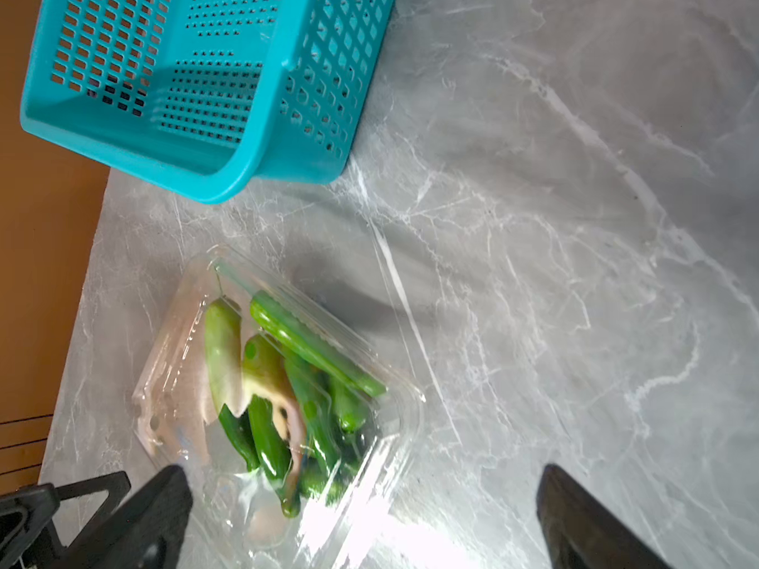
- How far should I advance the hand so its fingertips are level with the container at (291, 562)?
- 86 mm
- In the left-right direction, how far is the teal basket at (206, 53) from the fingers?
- 158 mm to the left
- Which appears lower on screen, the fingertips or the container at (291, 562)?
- the container at (291, 562)
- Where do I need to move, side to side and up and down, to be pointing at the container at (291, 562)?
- 49 mm to the left / 195 mm down
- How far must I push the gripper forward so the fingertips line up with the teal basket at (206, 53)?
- 363 mm
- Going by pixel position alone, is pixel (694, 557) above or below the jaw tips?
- below
